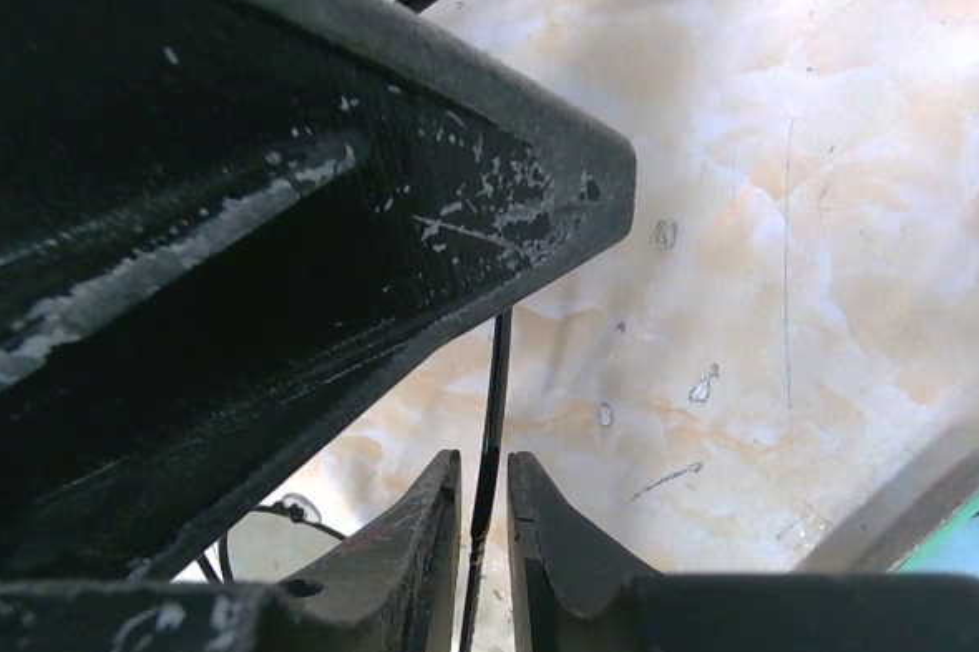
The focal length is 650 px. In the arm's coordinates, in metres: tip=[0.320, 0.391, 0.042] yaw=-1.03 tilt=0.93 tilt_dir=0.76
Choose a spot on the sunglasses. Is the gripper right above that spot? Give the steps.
Sunglasses: pixel (498, 372)
Going straight down, the gripper lands at: (484, 464)
Offset right in the image ≈ -0.003 m
Offset up in the image ≈ 0.022 m
Image right, in the arm's axes = (cos(yaw), sin(yaw)) = (cos(-1.03), sin(-1.03)) = (0.515, -0.857)
Image up, in the arm's axes = (-sin(yaw), cos(yaw)) = (0.857, 0.515)
Move = offset right * image right + offset up * image up = -0.003 * (0.515, -0.857) + 0.022 * (0.857, 0.515) = (0.017, 0.014) m
Goal = tip + move = (0.320, 0.391) + (0.017, 0.014) = (0.337, 0.405) m
Length of the move = sqrt(0.017^2 + 0.014^2) = 0.022 m
Lined up (within 0.02 m)? 0.022 >= 0.02, so no
